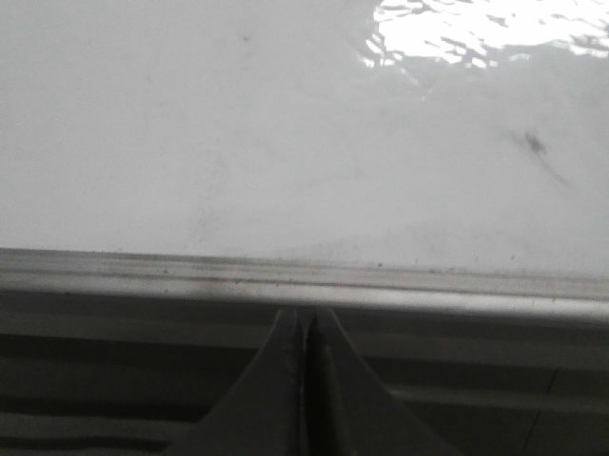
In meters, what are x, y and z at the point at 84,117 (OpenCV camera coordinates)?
(-0.106, -0.044, 0.228)

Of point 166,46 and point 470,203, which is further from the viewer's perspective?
point 166,46

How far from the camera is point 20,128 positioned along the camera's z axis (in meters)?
0.230

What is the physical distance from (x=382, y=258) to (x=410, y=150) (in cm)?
5.0

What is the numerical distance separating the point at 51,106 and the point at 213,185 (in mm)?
90

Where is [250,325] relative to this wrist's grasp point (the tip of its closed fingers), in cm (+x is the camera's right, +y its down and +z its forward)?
(-2.4, 1.9, 9.1)

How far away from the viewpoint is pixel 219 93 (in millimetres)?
223

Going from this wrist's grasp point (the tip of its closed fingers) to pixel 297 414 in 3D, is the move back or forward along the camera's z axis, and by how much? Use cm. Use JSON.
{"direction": "back", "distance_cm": 4.4}

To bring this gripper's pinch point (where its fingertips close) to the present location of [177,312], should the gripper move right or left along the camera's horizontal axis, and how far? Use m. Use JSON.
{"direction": "left", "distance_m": 0.057}

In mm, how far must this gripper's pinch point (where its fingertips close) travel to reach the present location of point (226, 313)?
100

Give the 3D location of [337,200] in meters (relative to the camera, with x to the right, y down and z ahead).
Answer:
(0.015, -0.004, 0.211)

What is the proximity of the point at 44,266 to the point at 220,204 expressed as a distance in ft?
0.282

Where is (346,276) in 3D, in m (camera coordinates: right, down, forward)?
(0.018, 0.030, 0.206)

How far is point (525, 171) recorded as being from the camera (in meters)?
0.205

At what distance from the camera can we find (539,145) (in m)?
0.206

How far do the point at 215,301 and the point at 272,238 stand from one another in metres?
0.038

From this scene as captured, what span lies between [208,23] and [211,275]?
12.1 cm

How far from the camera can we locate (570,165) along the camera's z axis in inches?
8.02

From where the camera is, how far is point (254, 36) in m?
0.225

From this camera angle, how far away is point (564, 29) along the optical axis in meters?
0.213

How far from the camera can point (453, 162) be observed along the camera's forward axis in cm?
20.9

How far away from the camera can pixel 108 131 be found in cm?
22.5

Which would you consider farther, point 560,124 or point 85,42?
point 85,42

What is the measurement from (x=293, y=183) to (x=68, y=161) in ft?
0.356
